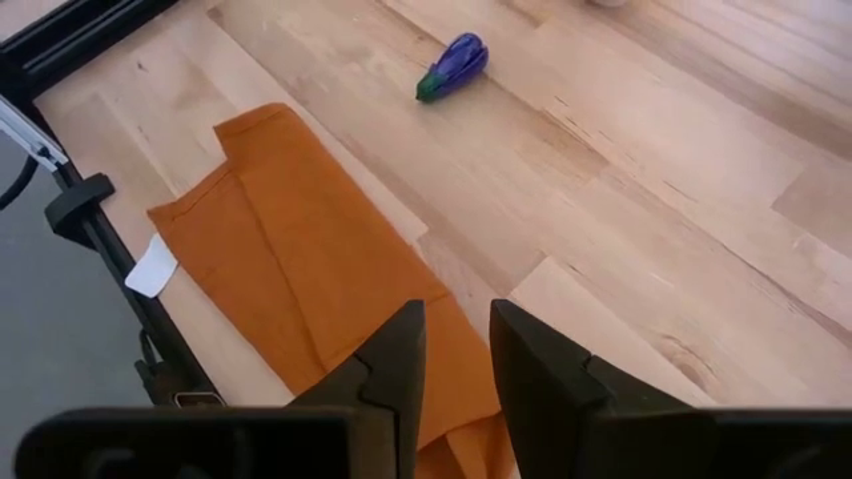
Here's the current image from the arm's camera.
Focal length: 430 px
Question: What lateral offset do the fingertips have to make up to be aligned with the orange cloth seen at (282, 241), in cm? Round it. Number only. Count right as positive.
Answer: -12

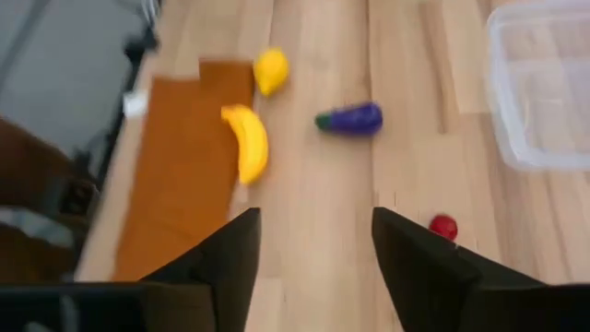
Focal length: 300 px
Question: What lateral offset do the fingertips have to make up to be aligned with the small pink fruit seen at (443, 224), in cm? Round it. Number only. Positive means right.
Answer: 13

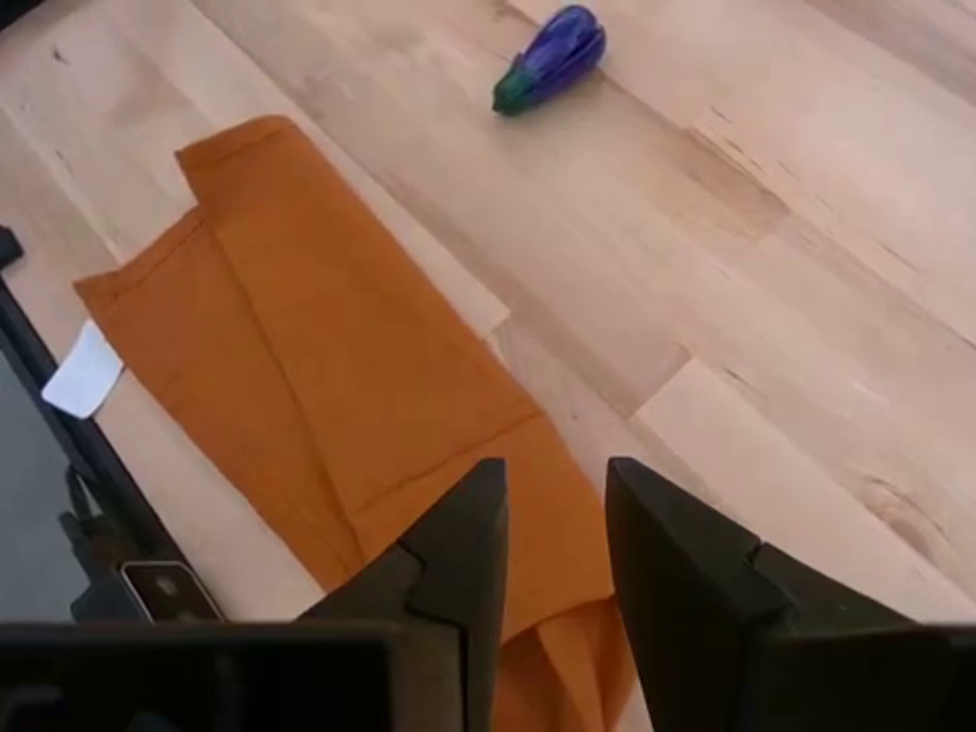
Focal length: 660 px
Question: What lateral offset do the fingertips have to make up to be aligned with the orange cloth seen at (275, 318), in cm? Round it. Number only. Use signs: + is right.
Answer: -13

